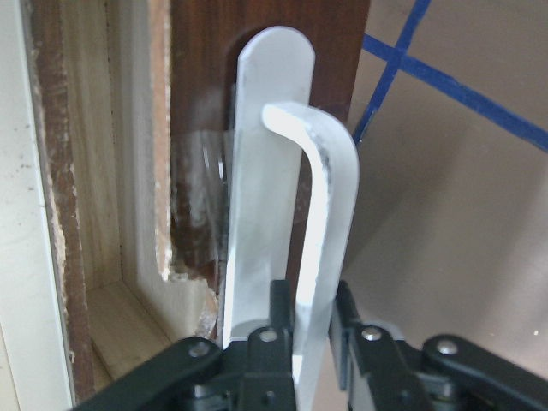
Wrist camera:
Please tell me the depth of the spot at 429,169 as seen from the camera. Report lengths in cm. Round it. Write numbers in words.
twenty-six centimetres
What distance separates the spot at 234,197 from the spot at 38,154? Report lengths in cm. Round it. Write numbers in words.
ten centimetres
What's the distance to the spot at 12,226 from the camera position? Report lengths in cm. Round it. Write numbers in words.
eighteen centimetres
How far is it from the spot at 12,226 over to the spot at 340,32? Report lengths in cm. Round it. Write numbers in words.
seventeen centimetres
What is the depth value of the spot at 72,269? Report lengths in cm. Round it. Write numbers in words.
twenty centimetres
